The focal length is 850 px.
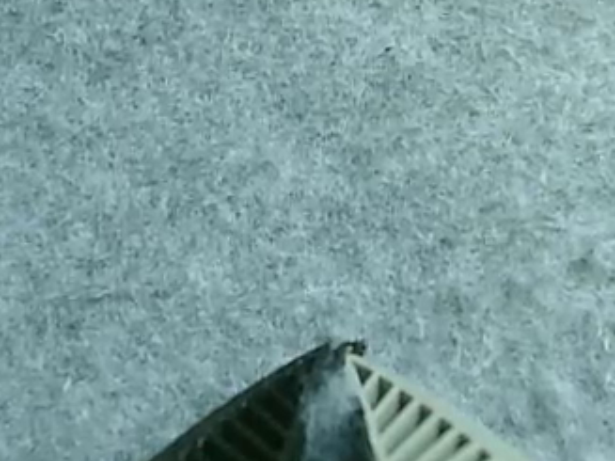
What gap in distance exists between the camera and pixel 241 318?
6.90 inches

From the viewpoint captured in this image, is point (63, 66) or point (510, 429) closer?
point (510, 429)

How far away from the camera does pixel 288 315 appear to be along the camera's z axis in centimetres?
17.4

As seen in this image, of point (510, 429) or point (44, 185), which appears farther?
point (44, 185)

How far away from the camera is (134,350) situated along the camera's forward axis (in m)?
0.18

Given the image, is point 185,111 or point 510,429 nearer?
point 510,429

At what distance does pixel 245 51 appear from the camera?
18.9cm

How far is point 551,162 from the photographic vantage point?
0.17 meters

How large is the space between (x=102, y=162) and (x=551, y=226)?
0.316 feet

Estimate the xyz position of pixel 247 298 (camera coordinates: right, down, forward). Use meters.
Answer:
(-0.012, 0.014, 0.176)

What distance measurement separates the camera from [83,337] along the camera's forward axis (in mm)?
179

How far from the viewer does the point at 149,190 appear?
18.4 centimetres

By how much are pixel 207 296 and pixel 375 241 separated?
3.6 centimetres

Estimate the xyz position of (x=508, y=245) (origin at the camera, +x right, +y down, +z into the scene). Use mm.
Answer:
(41, 3, 171)

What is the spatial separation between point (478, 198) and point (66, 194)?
8.8 cm

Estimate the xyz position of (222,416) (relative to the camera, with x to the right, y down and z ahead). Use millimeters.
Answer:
(-12, 26, 119)

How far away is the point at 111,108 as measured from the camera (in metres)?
0.19

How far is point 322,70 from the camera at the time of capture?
0.607 feet

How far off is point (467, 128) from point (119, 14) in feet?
0.27

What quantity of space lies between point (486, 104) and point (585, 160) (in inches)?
0.94

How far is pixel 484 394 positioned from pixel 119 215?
8.5cm
